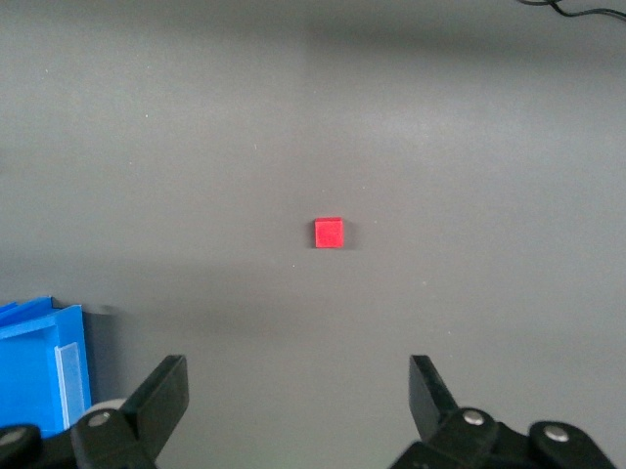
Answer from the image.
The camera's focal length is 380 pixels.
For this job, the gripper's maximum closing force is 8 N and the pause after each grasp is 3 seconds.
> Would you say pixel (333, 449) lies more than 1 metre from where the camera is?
nope
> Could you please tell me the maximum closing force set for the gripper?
It is 8 N.
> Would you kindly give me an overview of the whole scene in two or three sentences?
A small red cube sits near the middle of a plain grey surface. A blue, bin-like object is partly visible at the lower left, and a dark cable shows at the top right corner. Two black gripper fingers reach in from the bottom edge.
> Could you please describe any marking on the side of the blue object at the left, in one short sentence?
It has a pale, whitish rectangular strip on its side.
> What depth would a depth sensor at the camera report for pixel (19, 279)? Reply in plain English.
I'd say 0.570 metres.
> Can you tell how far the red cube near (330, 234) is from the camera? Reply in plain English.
0.508 metres from the camera.
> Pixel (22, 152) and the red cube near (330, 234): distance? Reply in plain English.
roughly 0.458 metres
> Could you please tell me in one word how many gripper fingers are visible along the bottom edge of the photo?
Two
